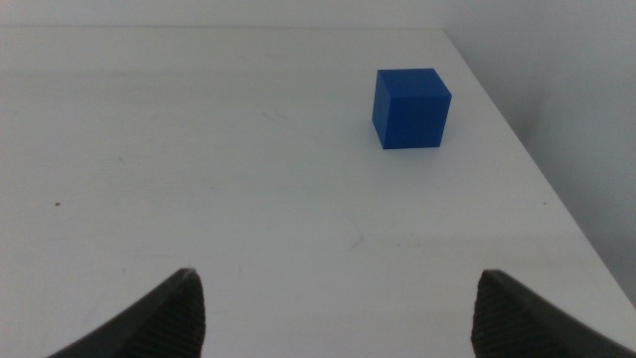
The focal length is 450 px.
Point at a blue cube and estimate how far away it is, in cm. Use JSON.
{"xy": [411, 102], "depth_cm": 35.5}
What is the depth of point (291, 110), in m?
0.43
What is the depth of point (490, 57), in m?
0.64
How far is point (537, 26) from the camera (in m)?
0.61
